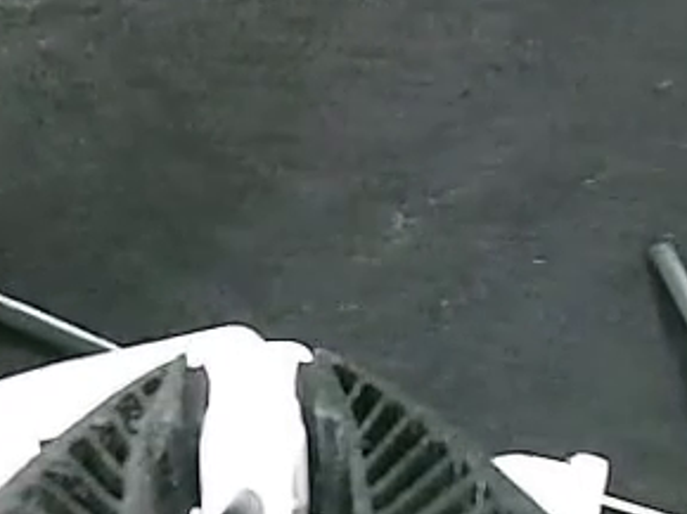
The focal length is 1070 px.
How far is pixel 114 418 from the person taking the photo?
0.390 ft

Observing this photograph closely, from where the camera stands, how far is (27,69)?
7.51 inches

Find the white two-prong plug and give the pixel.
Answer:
(24, 418)

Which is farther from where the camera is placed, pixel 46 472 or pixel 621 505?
pixel 621 505

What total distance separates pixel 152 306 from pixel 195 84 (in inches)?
1.66

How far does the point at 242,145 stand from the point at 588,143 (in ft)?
0.206

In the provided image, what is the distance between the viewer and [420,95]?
0.196 meters

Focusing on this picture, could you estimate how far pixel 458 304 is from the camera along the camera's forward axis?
0.603 ft

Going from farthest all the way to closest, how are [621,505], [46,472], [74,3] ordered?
1. [74,3]
2. [621,505]
3. [46,472]

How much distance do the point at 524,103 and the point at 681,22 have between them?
36 mm

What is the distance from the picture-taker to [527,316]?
0.184 metres

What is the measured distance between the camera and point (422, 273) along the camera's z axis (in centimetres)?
18.5

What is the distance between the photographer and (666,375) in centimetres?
18.3

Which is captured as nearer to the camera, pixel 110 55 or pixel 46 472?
pixel 46 472

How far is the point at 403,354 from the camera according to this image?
7.09 inches

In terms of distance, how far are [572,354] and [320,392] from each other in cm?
6.9

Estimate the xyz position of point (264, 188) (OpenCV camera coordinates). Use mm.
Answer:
(-14, -12, 188)

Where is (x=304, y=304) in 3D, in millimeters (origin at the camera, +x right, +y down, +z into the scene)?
(-7, 8, 181)
